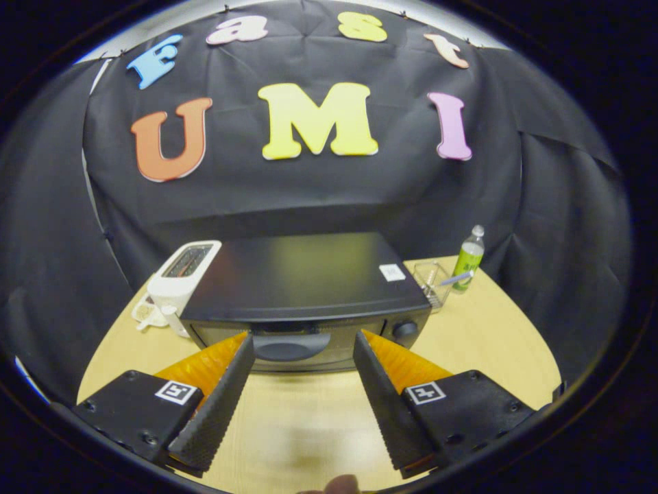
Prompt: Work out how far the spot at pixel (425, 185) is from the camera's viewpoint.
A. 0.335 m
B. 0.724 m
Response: B

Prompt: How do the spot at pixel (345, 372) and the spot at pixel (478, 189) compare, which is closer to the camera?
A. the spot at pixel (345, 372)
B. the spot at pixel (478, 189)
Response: A

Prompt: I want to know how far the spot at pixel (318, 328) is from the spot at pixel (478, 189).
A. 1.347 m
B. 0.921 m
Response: B

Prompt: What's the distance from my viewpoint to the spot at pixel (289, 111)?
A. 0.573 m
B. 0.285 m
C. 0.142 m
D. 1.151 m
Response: A

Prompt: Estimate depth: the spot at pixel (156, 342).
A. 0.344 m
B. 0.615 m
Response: A

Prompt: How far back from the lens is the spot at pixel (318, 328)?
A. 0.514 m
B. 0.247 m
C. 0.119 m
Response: B

